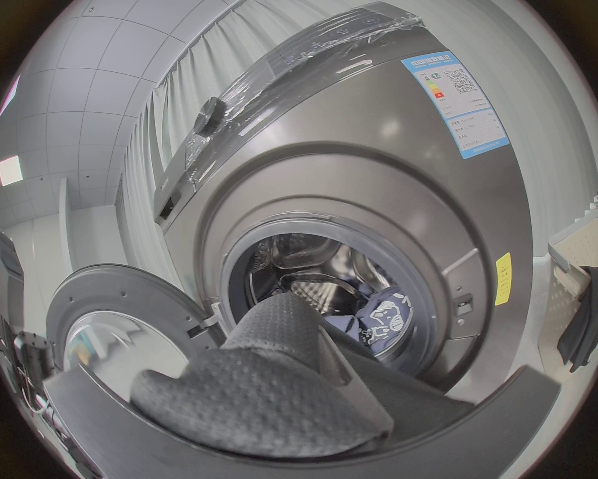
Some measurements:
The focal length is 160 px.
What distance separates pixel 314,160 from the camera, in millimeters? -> 155
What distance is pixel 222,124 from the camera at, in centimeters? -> 17.3
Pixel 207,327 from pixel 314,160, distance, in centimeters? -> 33.9
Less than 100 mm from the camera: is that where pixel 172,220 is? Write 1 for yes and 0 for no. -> 0
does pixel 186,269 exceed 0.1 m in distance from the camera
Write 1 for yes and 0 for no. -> 1
